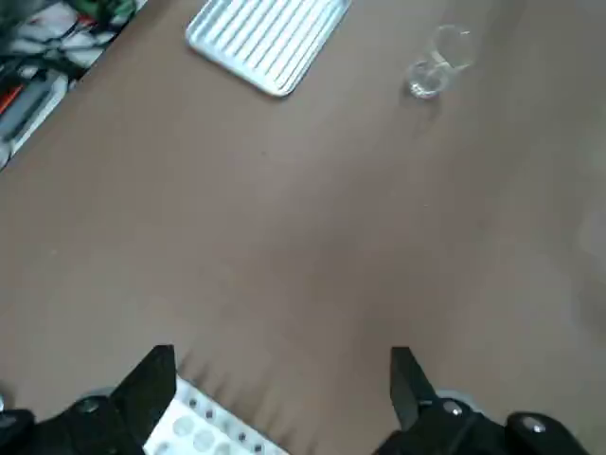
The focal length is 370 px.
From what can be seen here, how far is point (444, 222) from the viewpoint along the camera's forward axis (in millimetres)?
628

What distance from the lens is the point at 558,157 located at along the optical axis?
0.696 meters

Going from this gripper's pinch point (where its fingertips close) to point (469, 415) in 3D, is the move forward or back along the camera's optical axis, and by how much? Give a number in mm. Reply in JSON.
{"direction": "back", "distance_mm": 64}

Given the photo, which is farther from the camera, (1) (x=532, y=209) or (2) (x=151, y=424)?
(1) (x=532, y=209)

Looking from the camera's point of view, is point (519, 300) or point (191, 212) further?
point (519, 300)

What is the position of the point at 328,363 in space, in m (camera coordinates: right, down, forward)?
(0.035, 0.197, 0.552)

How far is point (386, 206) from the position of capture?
0.614 meters

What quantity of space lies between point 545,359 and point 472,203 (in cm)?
29.2

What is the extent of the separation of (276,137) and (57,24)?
1.213ft

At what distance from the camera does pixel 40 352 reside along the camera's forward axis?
486 mm

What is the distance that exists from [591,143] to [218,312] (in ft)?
2.525

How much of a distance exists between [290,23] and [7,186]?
0.510 metres

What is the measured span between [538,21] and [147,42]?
760 mm

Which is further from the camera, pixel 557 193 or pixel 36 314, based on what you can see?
pixel 557 193

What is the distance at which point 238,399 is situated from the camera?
0.520m

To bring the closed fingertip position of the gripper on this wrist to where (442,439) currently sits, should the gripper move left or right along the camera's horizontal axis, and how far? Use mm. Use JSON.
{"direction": "right", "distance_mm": 39}

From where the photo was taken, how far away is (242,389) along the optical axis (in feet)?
1.718

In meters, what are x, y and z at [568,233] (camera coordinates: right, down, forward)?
(0.486, 0.002, 0.670)

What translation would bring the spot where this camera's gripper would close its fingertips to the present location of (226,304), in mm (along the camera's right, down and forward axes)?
(-106, 55, 384)

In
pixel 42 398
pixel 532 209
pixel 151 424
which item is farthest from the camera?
pixel 532 209

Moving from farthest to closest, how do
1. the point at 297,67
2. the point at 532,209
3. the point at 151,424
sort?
the point at 532,209
the point at 297,67
the point at 151,424

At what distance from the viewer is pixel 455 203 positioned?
0.639m

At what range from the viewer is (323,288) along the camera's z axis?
57.1cm

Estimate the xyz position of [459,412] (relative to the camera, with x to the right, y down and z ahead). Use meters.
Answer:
(0.039, 0.046, 0.092)

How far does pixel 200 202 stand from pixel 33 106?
26.6 cm

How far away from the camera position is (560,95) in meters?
0.723

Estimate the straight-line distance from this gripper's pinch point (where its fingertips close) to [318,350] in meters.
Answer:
0.417
